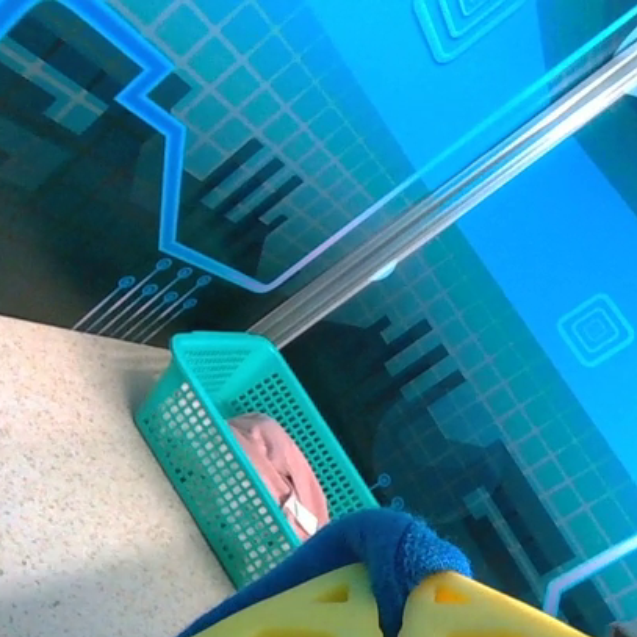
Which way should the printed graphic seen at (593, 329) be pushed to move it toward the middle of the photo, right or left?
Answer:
left
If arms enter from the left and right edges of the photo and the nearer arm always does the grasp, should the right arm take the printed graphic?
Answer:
yes
